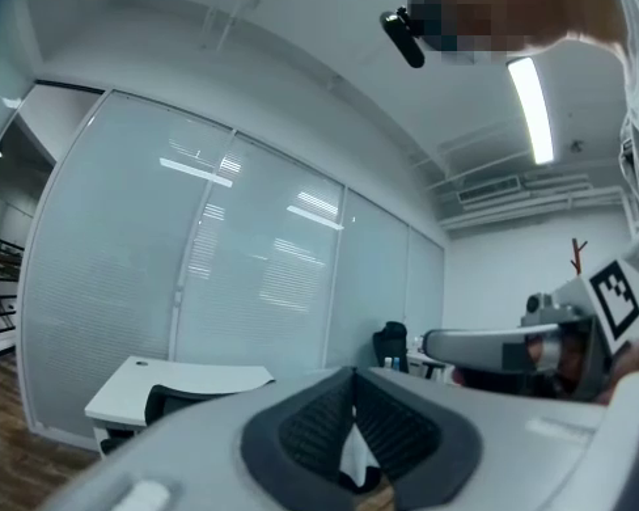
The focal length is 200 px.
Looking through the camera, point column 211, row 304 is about 1.23 m away.
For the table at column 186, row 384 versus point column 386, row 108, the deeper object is point column 386, row 108.
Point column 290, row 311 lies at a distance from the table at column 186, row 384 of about 0.88 m.
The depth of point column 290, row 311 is 1.52 m.
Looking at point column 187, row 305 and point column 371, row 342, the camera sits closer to point column 187, row 305.
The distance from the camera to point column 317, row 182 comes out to 1.84 m.
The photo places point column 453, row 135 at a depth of 2.04 m.
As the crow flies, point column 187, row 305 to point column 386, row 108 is 2.78 m.
